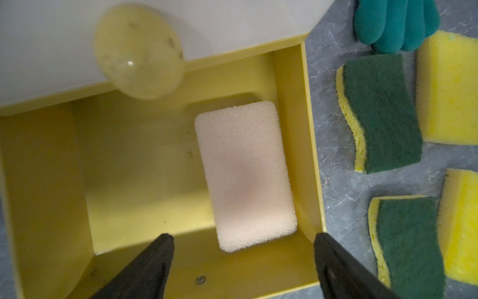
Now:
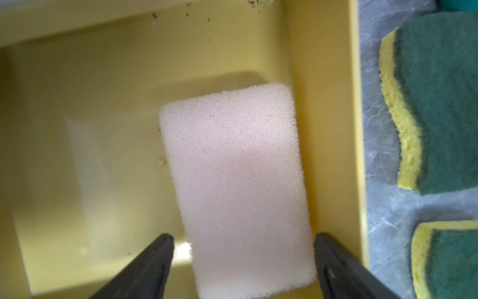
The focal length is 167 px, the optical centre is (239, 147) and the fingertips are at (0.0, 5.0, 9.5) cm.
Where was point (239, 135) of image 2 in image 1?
[244, 133]
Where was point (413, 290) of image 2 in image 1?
[372, 248]
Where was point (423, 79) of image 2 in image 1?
[360, 96]
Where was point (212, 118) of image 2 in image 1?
[227, 123]
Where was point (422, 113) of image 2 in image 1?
[362, 118]
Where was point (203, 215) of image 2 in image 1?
[223, 185]
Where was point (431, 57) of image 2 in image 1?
[364, 83]
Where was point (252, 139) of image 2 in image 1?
[252, 135]
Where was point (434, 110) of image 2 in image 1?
[369, 116]
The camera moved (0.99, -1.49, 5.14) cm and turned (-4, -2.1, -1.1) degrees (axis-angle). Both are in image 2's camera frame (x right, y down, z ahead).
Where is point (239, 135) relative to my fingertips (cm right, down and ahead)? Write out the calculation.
Same point in image 1: (244, 133)
Lens distortion: small, but non-square pixels can throw off triangulation
Depth by eye: about 9.6 cm
Right of the camera = (x - centre x) * depth / focal length = (239 - 239) * 9.6 / 167 = 0.0 cm
Down from the camera = (y - centre y) * depth / focal length = (135 - 147) * 9.6 / 167 = -0.7 cm
Offset = (right, down, depth) - fingertips = (0.0, -0.7, 9.6) - (0.0, 5.0, 9.5) = (0.0, -5.7, 0.1) cm
If I closed now, would that point be between the fingertips? no
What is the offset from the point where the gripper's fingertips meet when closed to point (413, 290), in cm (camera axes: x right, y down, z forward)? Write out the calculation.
Same point in image 1: (372, 248)
Lens distortion: small
With the camera's turn undone = (372, 248) rotated by (4, 2.1, 1.1) degrees = (375, 238)
Disparity in y = 238 - 290 = -52 px
Pixels from centre = 238 - 147 = 91 px
Depth = (focal length * move down - pixels from centre * move ahead) / disparity = (167 * (-1.49) - 91 * 5.14) / (-52) = (-248.83 - 467.74) / (-52) = -716.57 / (-52) = 13.8 cm
Right of the camera: about 14.4 cm
Down from the camera: about 11.1 cm
Offset = (right, down, depth) - fingertips = (14.4, 11.1, 13.8) - (0.0, 5.0, 9.5) = (14.4, 6.1, 4.3) cm
If I closed now, would that point be between the fingertips? no
